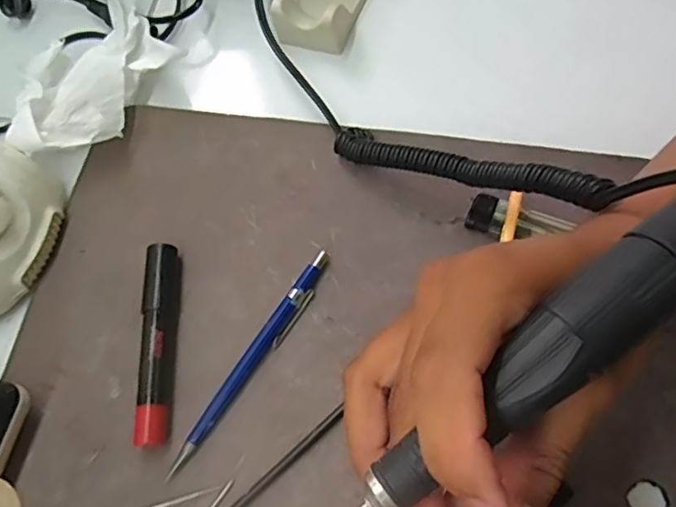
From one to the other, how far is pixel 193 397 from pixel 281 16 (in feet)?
0.793

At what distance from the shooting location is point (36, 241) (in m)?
0.340

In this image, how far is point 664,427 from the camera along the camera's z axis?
29.1 centimetres

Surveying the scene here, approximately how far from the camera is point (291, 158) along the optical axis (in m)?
0.367

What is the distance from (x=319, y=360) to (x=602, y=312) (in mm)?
176

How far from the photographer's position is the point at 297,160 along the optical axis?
366 mm

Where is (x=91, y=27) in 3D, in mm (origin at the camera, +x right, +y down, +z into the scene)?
(-173, -159, 422)

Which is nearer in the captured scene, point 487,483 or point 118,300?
point 487,483

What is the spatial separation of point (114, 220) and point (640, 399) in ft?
1.020

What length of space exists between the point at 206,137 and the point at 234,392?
0.162 m

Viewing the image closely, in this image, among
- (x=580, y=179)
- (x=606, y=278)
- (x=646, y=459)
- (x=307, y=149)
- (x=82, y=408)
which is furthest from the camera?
(x=307, y=149)

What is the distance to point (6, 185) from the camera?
0.330 m

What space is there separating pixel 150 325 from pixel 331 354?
0.323 feet

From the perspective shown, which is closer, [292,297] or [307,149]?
[292,297]

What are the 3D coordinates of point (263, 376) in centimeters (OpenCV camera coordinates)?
(-4.0, 6.6, 31.9)

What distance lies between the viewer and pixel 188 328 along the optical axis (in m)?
0.334

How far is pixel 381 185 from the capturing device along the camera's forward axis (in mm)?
356

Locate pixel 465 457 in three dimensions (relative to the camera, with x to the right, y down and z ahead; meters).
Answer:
(0.034, 0.054, 0.155)

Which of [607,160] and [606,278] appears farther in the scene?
[607,160]

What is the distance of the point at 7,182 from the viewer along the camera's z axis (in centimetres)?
33.1

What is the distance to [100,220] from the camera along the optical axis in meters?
0.362

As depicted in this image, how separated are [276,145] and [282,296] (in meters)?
0.099

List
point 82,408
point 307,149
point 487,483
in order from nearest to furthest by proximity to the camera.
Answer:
point 487,483, point 82,408, point 307,149
